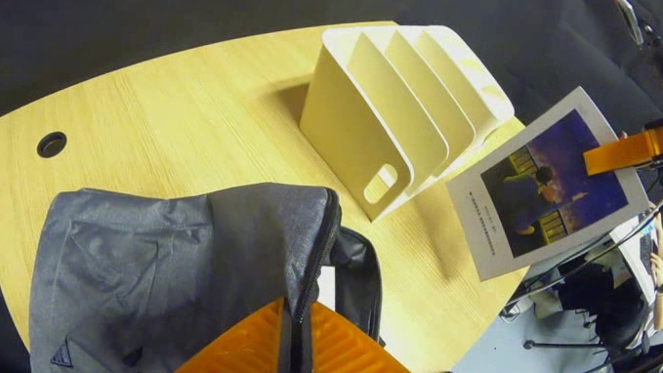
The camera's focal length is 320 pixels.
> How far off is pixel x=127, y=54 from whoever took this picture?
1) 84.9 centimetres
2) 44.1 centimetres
2)
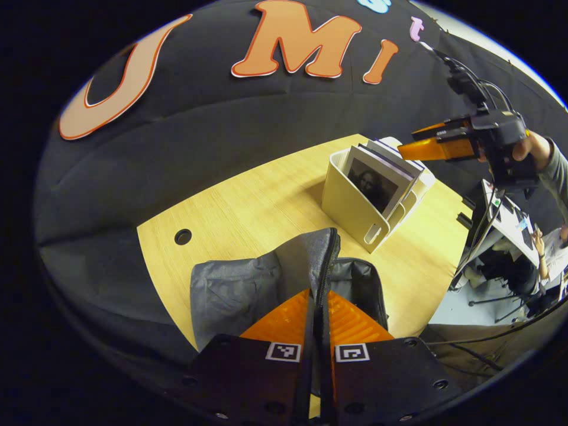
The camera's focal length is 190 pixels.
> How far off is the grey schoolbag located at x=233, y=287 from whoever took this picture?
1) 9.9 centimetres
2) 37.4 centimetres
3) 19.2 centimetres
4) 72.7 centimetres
2)
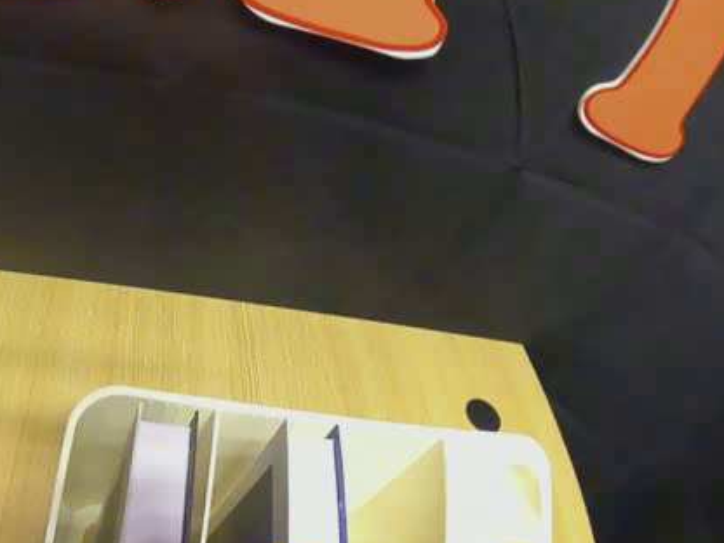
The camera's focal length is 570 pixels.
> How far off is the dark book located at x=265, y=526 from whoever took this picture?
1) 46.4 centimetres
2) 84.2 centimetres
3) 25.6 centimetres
3)
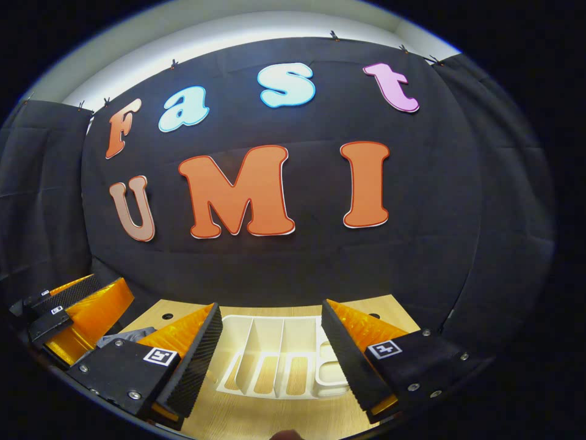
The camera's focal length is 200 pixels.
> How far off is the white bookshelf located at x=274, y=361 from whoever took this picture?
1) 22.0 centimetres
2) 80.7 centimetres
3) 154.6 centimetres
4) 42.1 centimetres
4)
